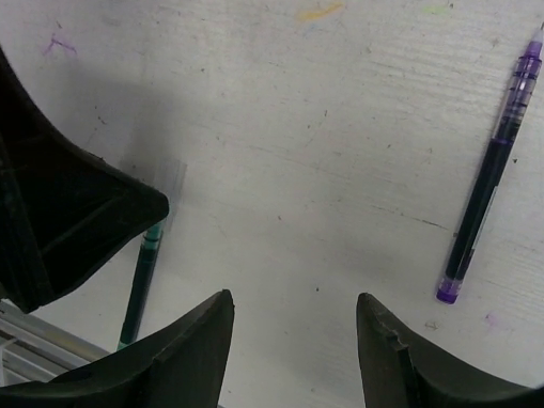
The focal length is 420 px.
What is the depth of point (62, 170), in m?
0.163
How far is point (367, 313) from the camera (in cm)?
12.6
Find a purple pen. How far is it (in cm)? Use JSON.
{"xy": [523, 81], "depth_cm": 16.6}
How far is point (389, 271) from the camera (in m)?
0.213
